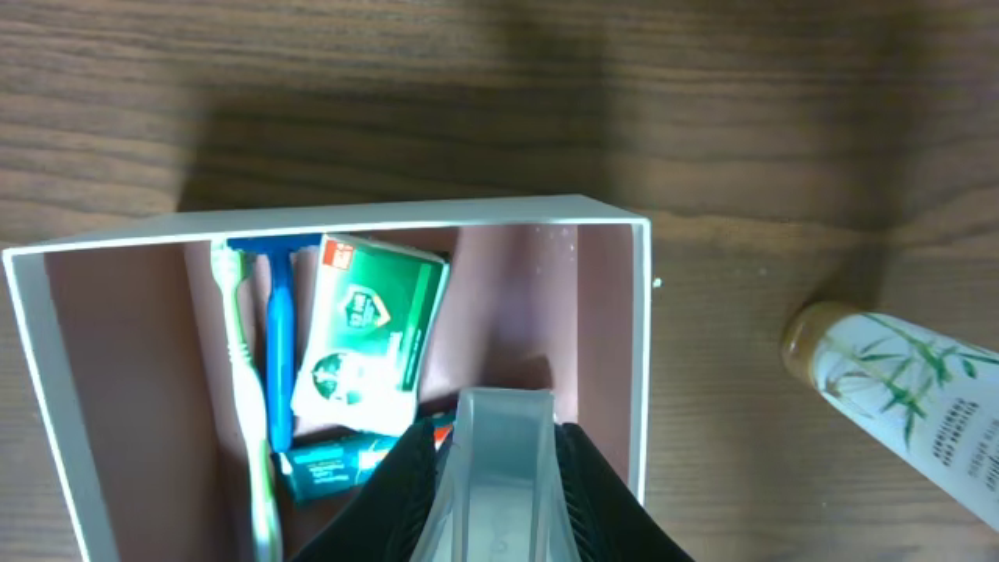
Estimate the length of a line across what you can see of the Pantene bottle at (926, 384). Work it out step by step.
Actual size ≈ 4.8 cm
Opposite edges: (883, 442), (958, 343)
Size in the image = √((958 − 883)² + (442 − 343)²) = 124 px
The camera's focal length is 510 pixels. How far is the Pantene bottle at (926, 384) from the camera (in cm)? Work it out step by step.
Distance from the camera = focal length × actual size / size in the image = 510 × 4.8 / 124 = 19.7 cm
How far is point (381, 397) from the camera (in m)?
0.227
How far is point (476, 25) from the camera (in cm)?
22.3
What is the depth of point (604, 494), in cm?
6.7
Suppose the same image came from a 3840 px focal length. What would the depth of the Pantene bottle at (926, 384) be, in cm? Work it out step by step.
Distance from the camera = focal length × actual size / size in the image = 3840 × 4.8 / 124 = 148.6 cm
